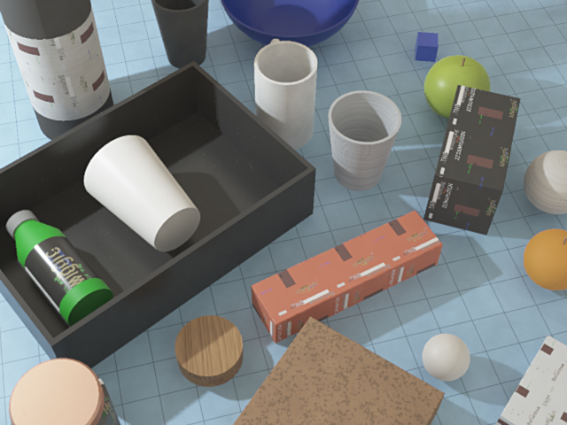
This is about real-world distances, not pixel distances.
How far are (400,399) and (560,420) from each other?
0.460ft

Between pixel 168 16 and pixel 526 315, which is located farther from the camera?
pixel 168 16

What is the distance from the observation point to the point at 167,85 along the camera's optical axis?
881mm

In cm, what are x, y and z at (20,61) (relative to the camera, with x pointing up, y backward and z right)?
(15.4, -83.2, -26.8)

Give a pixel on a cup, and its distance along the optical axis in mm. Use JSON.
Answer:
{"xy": [361, 126], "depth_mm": 879}

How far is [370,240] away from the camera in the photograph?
2.619 ft

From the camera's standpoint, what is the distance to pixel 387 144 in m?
0.82

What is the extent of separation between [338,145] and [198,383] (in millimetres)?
274

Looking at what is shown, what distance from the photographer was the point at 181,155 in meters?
0.91

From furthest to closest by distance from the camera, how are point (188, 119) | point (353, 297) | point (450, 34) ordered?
1. point (450, 34)
2. point (188, 119)
3. point (353, 297)

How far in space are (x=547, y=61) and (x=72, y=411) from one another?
0.71m

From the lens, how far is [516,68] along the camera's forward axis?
3.272 feet

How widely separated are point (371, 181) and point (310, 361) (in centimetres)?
23.9

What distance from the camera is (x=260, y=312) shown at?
30.66 inches

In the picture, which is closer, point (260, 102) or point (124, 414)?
point (124, 414)

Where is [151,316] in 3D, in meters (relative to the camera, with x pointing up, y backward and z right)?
(-0.098, -0.769, -0.125)

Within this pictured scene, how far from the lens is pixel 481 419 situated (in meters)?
0.73

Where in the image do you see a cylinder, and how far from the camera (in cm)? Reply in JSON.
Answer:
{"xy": [209, 351], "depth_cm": 74.2}

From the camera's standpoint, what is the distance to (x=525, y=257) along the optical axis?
2.608ft
